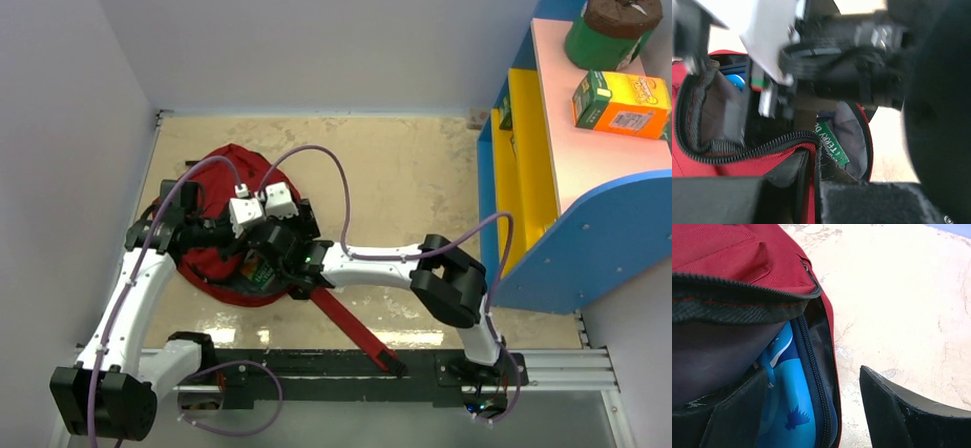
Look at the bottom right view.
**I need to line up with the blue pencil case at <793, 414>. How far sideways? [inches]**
0.5 inches to the left.

